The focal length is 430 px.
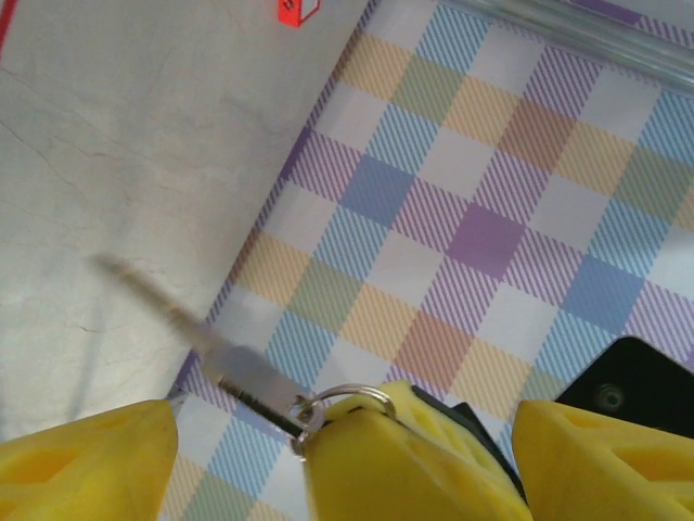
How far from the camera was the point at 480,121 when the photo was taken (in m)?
0.637

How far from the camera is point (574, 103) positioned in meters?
0.624

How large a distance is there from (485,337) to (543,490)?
1.823ft

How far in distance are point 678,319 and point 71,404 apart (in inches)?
28.80

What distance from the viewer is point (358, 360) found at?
62.2cm

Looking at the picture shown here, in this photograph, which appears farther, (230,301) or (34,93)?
(230,301)

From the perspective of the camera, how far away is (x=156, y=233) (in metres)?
0.366

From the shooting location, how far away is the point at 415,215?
2.079 ft

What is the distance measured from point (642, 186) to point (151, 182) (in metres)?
0.642

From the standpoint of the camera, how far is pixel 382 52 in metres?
0.662

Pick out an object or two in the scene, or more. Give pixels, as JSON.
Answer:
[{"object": "ring", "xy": [325, 404]}]

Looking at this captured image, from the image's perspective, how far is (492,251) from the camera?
61.7 cm

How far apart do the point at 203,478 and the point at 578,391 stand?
24.54 inches

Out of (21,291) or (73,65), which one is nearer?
(73,65)

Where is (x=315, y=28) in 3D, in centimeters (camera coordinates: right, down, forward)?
(-2.9, -25.9, 47.0)

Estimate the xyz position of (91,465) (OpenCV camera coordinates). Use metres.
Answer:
(-0.038, 0.031, 0.064)

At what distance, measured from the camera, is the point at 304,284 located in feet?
2.095

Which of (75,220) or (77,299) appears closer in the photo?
(75,220)
